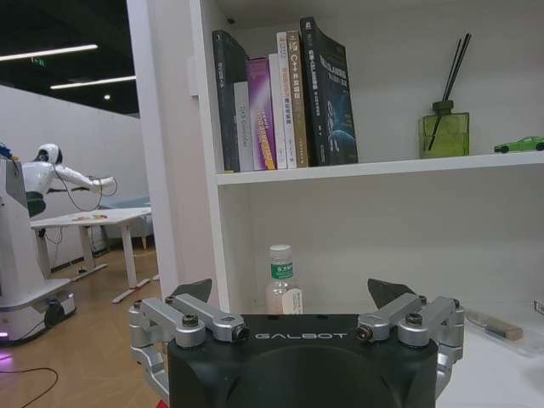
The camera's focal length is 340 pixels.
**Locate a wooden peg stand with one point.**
no wooden peg stand in view

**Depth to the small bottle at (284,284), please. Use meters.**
0.61 m

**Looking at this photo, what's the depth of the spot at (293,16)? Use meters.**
0.71 m

